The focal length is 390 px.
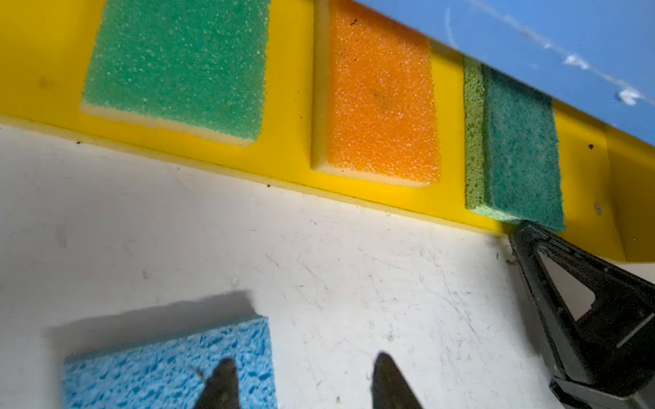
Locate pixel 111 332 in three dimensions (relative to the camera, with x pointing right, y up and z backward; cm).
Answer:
(-8.5, -4.6, -15.7)

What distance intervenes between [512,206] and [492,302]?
6.1 centimetres

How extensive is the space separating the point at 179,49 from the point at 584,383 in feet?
0.830

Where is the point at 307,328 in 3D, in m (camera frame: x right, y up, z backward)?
(-0.010, -0.055, -0.200)

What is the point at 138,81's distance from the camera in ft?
0.463

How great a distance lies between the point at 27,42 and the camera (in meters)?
0.140

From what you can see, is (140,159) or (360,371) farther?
(360,371)

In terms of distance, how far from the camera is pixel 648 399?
0.647 ft

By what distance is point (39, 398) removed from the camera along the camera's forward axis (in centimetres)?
14.3

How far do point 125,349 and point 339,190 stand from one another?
115 mm

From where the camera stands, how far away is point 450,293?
25.3cm

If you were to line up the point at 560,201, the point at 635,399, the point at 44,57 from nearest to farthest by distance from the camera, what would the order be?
the point at 44,57
the point at 635,399
the point at 560,201

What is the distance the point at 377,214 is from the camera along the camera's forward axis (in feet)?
0.763

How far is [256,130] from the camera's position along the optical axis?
0.543ft

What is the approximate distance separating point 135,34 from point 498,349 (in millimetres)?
263

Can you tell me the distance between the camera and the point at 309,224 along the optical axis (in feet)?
0.683

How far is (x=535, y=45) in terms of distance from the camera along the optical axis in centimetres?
8.0

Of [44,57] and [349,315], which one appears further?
[349,315]

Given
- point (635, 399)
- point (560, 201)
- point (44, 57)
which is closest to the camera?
point (44, 57)

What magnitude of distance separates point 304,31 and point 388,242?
12.1 cm

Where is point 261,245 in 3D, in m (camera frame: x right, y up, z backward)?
(-0.033, -0.017, -0.193)

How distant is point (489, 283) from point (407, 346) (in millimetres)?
78
